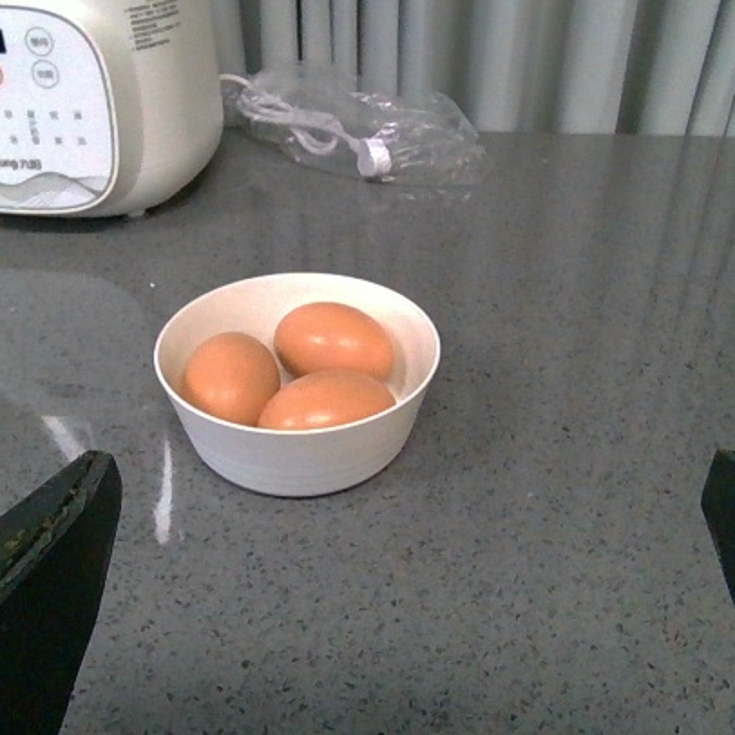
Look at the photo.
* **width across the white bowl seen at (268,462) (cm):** 10.9
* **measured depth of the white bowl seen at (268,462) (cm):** 26.9
